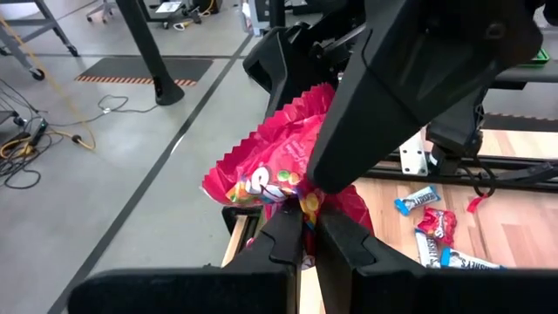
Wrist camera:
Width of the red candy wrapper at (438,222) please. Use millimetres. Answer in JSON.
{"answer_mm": 55}
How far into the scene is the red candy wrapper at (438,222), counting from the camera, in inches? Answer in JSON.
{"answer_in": 19.8}
